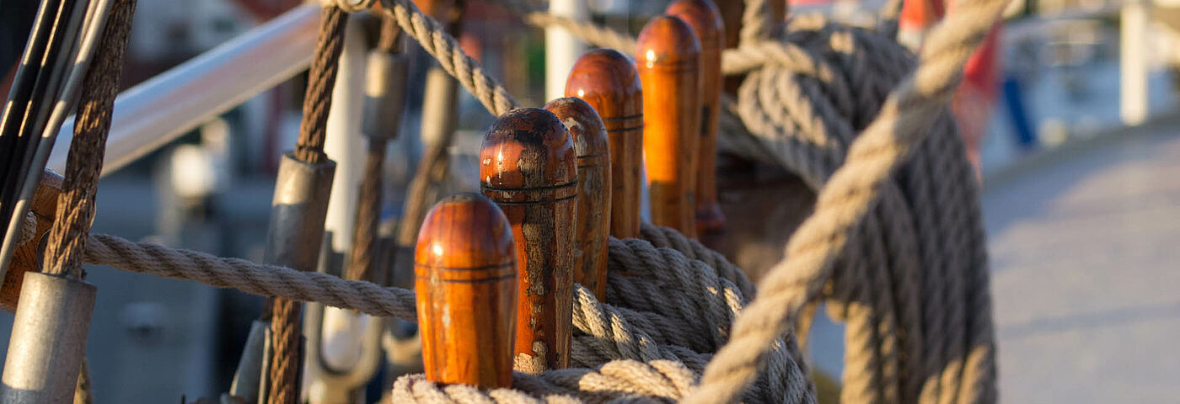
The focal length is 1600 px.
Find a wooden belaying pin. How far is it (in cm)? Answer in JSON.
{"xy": [536, 226], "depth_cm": 73.5}
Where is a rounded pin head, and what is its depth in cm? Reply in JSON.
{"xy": [527, 152], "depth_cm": 72.1}
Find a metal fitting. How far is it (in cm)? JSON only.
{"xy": [298, 212], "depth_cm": 104.8}
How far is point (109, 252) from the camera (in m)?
0.859
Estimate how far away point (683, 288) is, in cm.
83.0
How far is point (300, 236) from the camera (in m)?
1.053
